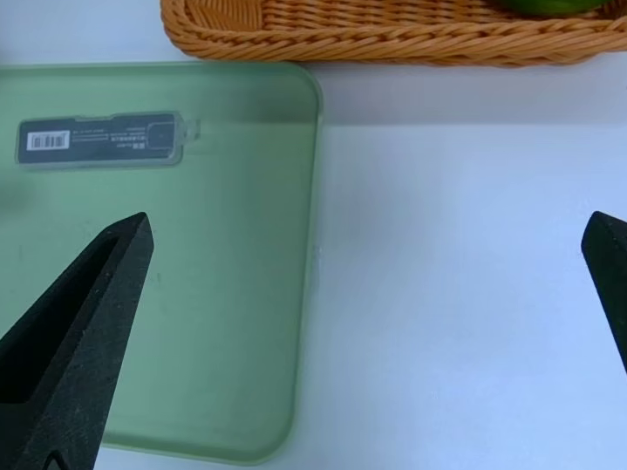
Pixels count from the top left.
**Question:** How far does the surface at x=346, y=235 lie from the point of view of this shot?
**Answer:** The z-distance from the camera to the surface at x=346, y=235 is 0.375 m.

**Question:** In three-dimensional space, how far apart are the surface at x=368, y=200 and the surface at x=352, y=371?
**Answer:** A straight line from the surface at x=368, y=200 to the surface at x=352, y=371 would be 0.113 m long.

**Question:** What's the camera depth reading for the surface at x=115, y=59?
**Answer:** Measured from the camera, the surface at x=115, y=59 is 0.436 m away.

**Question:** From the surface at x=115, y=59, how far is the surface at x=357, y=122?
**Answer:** As the crow flies, the surface at x=115, y=59 to the surface at x=357, y=122 is 0.195 m.

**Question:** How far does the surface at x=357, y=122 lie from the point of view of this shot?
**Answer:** The camera is separated from the surface at x=357, y=122 by 0.390 m.

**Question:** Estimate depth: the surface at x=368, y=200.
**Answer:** The camera depth at the surface at x=368, y=200 is 0.378 m.

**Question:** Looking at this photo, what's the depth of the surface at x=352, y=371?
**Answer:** Relative to the camera, the surface at x=352, y=371 sits at a depth of 0.356 m.

